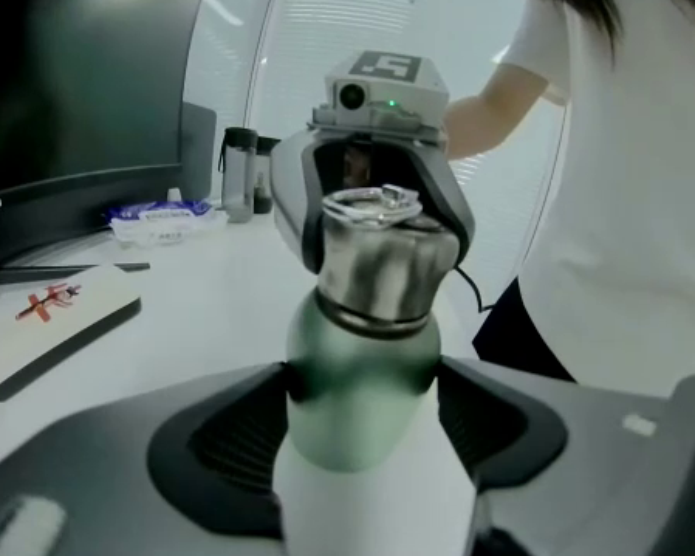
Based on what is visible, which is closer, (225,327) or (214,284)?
(225,327)

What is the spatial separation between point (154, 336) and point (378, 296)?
20.4 centimetres

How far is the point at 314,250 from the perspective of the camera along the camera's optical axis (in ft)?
0.270

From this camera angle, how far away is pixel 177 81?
0.806ft

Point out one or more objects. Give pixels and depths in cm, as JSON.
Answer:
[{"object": "green bottle", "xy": [356, 392], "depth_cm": 9.5}, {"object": "steel lid", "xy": [375, 254], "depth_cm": 7.9}]

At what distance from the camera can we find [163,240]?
0.301 meters

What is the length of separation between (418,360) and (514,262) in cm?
101.3

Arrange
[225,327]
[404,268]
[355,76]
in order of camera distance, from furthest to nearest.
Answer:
1. [225,327]
2. [355,76]
3. [404,268]

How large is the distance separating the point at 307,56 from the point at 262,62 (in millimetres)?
166

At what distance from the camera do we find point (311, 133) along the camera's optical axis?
5.31 inches

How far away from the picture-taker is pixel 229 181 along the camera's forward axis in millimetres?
439

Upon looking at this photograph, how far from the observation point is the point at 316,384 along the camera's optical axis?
101mm

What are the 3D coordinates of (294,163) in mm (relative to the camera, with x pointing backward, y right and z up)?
(-107, -27, 57)

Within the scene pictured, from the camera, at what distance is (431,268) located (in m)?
0.078

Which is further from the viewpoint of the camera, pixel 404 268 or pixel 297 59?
pixel 297 59

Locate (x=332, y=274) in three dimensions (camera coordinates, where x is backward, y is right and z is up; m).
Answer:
(-0.089, -0.006, 0.001)

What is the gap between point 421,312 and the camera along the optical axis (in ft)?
0.308

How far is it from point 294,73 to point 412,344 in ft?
2.994
